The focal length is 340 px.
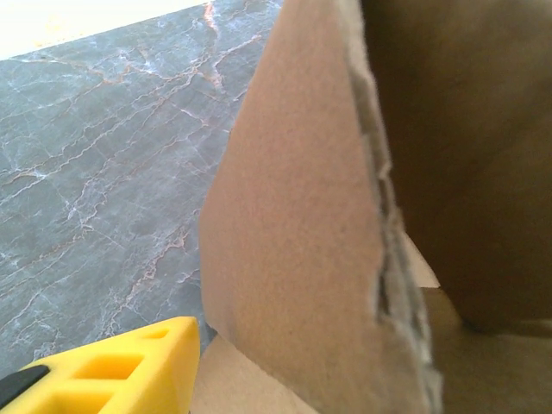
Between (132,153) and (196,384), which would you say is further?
(132,153)

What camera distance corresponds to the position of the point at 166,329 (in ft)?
0.267

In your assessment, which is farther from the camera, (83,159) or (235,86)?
(235,86)

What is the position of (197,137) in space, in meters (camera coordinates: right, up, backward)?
(-0.051, 0.048, -0.232)

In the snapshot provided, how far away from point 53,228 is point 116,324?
0.219 feet

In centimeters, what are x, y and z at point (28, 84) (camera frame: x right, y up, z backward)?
(-16.6, 8.4, -22.9)

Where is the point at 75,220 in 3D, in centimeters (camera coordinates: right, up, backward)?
(-11.2, -0.7, -19.2)

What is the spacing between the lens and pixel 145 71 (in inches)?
9.92

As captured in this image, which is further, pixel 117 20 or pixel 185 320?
pixel 117 20

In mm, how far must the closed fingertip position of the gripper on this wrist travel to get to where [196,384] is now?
95

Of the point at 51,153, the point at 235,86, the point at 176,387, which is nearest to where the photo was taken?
the point at 176,387

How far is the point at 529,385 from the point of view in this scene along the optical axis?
59 millimetres

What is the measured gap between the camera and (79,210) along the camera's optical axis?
0.641ft

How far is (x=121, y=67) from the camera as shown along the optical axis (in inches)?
9.82

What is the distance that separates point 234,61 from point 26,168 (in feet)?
0.544

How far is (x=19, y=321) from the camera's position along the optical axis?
0.165 m

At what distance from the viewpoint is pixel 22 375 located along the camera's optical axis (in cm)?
6.2

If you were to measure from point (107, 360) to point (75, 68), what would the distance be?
0.241m

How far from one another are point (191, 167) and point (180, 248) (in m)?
0.056

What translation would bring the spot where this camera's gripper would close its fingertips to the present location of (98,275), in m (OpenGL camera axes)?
(-0.094, -0.002, -0.087)

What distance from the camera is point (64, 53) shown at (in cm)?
24.7

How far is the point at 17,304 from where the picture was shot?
168mm

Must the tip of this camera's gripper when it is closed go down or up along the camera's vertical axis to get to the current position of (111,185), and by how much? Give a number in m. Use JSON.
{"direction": "up", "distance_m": 0.049}

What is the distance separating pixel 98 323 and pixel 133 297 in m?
0.020

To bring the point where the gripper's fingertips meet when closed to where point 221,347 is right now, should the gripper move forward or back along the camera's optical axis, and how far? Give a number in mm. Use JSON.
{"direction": "forward", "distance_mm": 76}

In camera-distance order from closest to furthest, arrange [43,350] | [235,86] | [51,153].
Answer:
[43,350], [51,153], [235,86]

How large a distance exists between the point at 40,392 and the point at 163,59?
0.254m
